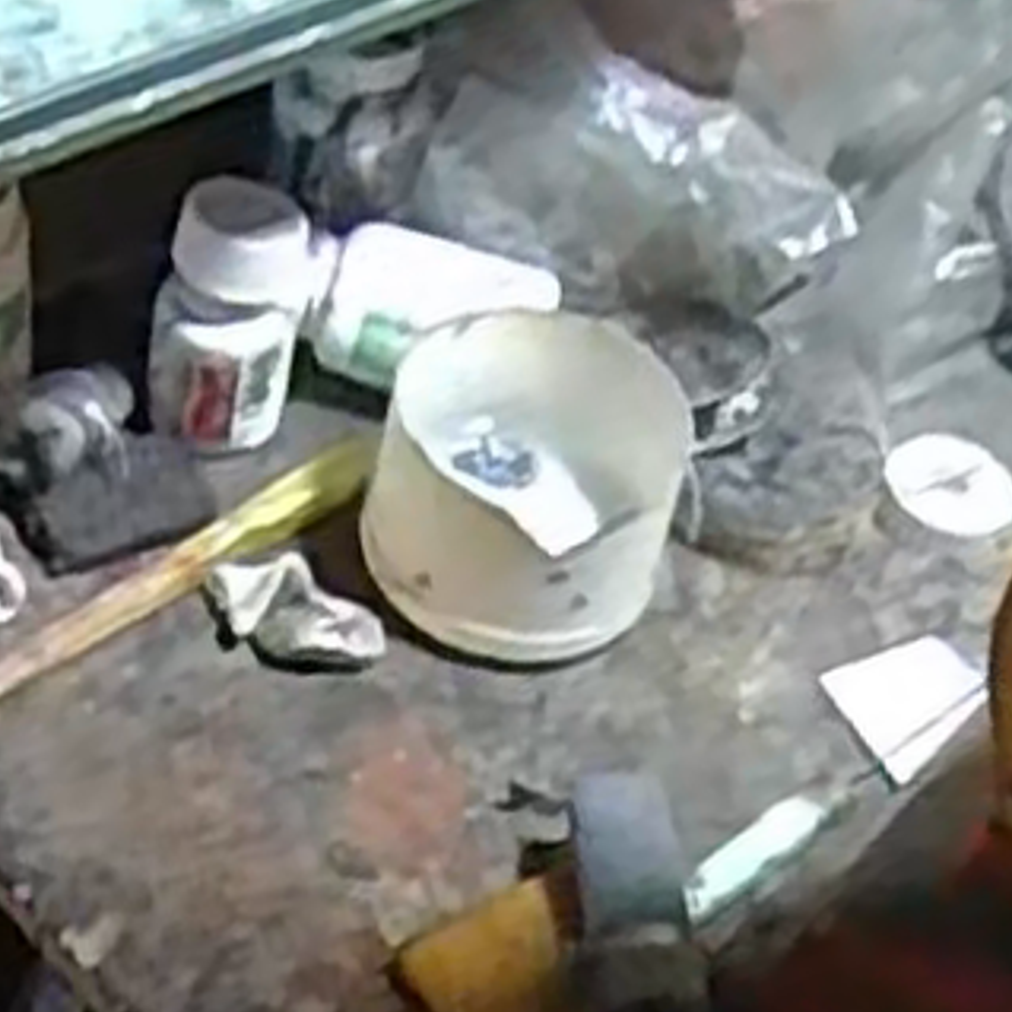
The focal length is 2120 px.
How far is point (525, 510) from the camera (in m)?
0.595
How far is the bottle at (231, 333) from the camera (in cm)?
64.7
